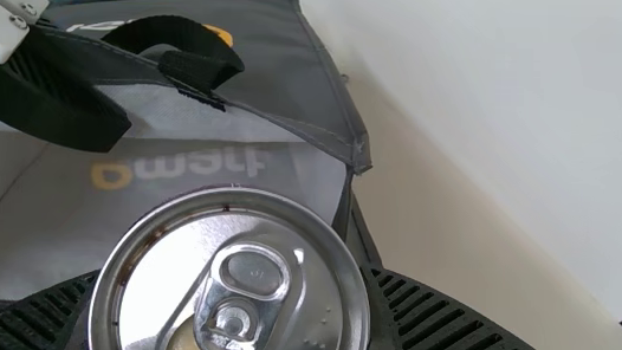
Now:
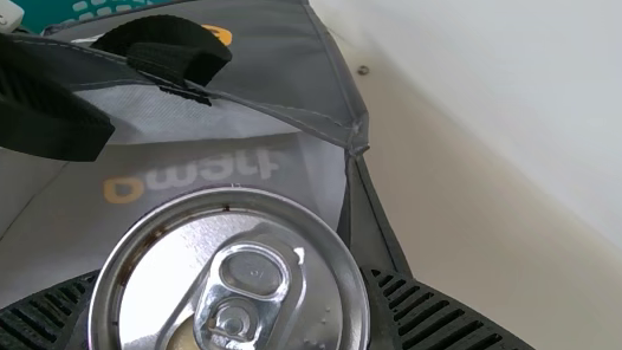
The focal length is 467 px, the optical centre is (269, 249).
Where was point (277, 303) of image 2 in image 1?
moved
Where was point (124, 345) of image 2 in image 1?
moved
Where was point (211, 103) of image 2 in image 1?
[225, 109]
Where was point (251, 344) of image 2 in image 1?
moved
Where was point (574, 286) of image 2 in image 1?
[518, 297]
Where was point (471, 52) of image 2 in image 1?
[446, 76]
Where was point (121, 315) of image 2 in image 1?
moved
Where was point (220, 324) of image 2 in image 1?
moved
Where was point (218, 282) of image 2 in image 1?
moved
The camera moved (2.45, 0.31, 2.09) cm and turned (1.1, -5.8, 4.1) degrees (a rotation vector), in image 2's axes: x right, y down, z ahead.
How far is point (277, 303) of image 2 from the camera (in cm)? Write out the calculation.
In image 1: it moved, so can't triangulate
Depth: about 9.1 cm
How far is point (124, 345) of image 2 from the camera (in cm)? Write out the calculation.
In image 1: it moved, so can't triangulate
Depth: about 9.1 cm
